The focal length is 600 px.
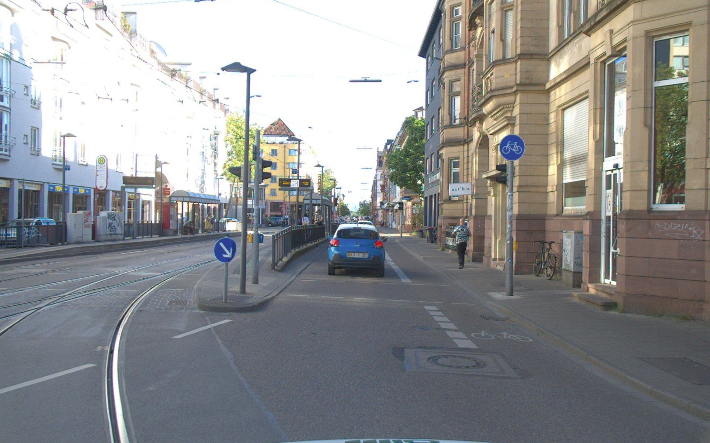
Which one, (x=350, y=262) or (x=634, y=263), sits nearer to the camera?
(x=634, y=263)

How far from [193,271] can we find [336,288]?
5358 millimetres

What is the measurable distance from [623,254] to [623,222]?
546mm

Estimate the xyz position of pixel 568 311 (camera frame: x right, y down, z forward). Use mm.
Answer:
(3343, 1438, 9586)

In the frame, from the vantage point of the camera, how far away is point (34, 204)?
41956 millimetres

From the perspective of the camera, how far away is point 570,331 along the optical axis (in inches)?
325

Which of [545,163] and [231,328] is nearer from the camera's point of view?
[231,328]

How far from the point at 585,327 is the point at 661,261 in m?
3.08

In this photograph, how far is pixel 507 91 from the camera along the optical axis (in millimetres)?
18820

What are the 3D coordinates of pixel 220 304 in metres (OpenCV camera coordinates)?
(-2.24, 1.32, 9.57)

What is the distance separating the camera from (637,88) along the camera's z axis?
10648mm

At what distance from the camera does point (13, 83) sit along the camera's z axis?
34.1 meters

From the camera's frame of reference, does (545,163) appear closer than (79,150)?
Yes

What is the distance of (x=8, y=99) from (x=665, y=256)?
112ft

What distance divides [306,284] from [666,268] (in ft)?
24.0

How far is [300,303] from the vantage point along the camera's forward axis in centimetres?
994

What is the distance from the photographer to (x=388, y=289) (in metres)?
13.2

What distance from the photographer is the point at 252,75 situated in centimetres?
1217

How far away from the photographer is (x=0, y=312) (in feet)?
27.8

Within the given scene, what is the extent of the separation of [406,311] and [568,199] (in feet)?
31.6

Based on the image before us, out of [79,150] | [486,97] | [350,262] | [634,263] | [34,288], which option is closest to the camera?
[634,263]

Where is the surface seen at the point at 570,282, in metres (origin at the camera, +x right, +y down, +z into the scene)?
(5.14, 1.50, 14.62)

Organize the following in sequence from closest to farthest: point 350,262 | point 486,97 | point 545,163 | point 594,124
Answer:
point 594,124 < point 350,262 < point 545,163 < point 486,97
